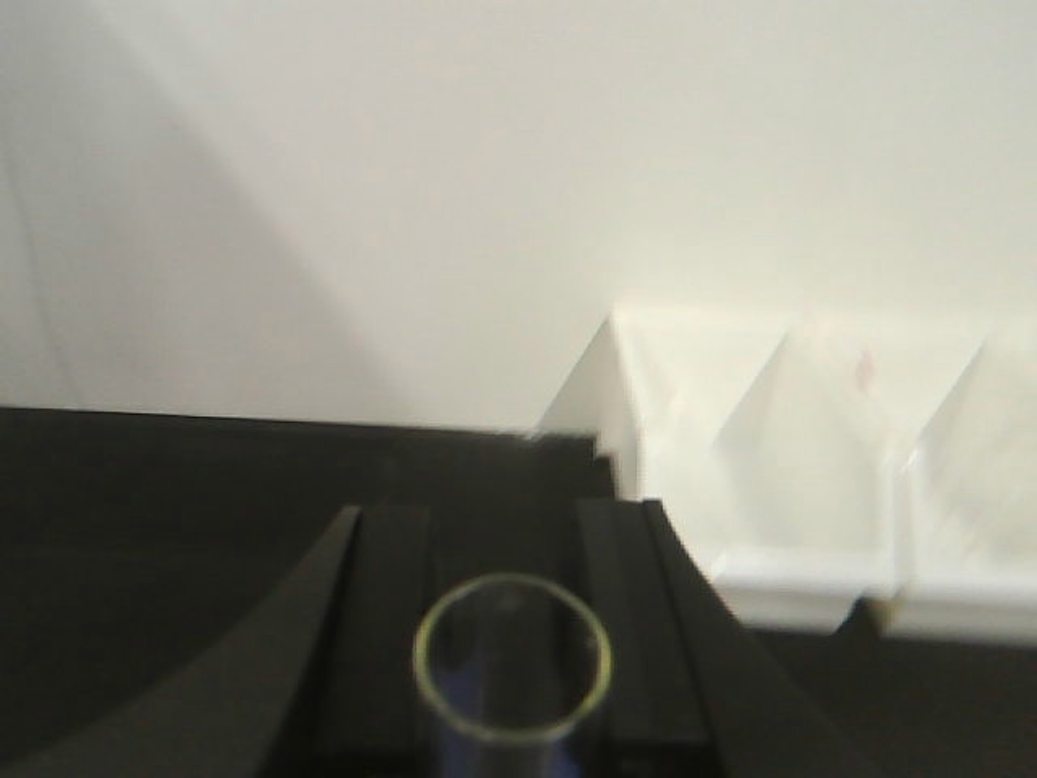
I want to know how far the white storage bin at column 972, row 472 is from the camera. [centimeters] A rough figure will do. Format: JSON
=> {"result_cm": 63}
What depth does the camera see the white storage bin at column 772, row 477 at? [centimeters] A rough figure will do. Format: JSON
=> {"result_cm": 63}
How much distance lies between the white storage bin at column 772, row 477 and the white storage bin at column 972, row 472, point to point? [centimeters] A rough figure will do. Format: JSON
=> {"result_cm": 16}
